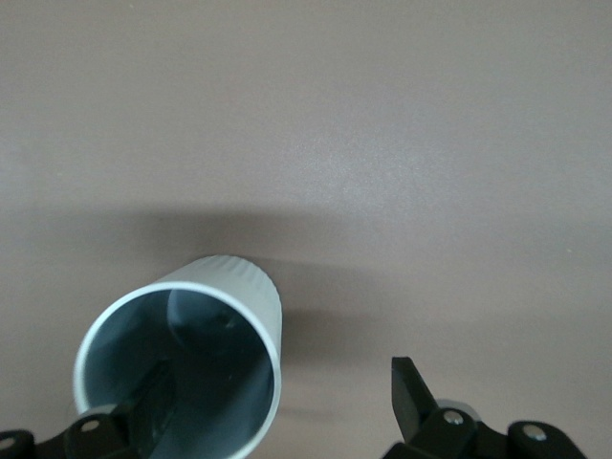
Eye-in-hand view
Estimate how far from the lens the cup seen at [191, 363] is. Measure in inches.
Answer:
8.7 inches
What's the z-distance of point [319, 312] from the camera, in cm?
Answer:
23.8 centimetres
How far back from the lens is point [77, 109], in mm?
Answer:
223 millimetres
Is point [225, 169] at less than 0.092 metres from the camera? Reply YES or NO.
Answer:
NO
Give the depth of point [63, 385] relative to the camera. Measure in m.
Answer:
0.238 metres
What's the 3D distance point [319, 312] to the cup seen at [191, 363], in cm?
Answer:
8.4 centimetres
